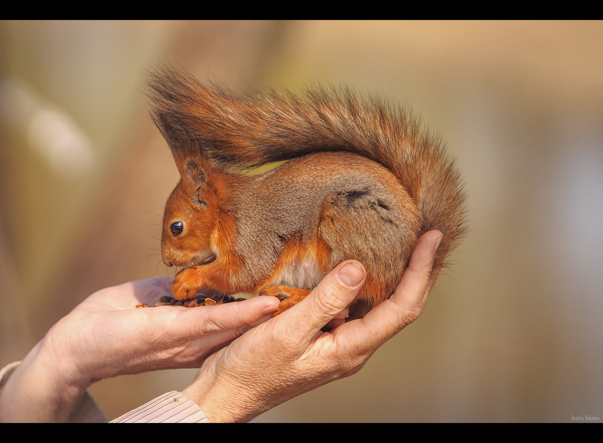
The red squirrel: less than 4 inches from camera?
No.
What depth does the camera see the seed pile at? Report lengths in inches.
10.7
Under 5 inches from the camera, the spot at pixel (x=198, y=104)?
No.
